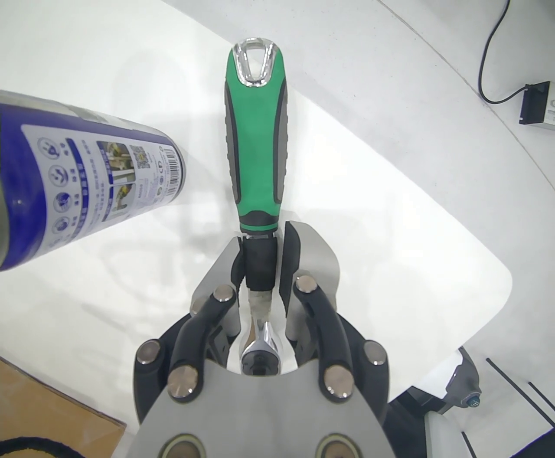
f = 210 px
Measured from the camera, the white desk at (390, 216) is 134 mm away.
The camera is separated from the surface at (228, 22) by 569 mm.
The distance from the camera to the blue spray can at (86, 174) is 58 mm.
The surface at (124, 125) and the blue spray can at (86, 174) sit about 34 mm from each other.
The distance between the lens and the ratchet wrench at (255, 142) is 90 mm.
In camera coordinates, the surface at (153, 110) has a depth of 113 mm.
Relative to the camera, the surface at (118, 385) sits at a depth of 188 mm.
